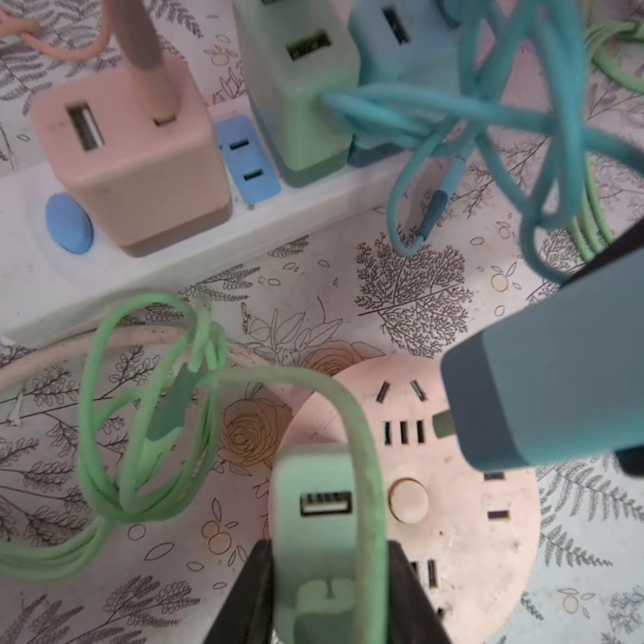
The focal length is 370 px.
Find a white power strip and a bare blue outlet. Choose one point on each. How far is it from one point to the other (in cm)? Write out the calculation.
White power strip: pixel (158, 254), depth ≈ 13.3 cm
Bare blue outlet: pixel (247, 160), depth ≈ 14.3 cm
Offset across the image ≈ 4.7 cm
Depth offset = 14.3 - 13.3 = 1.0 cm
Distance = sqrt(offset across the image^2 + depth offset^2) = sqrt(4.7^2 + 1.0^2) = 4.8 cm
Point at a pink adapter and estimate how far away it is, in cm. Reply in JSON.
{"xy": [134, 154], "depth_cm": 9.1}
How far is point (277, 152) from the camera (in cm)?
13.4
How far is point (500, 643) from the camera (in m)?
0.163
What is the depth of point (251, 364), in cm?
16.0
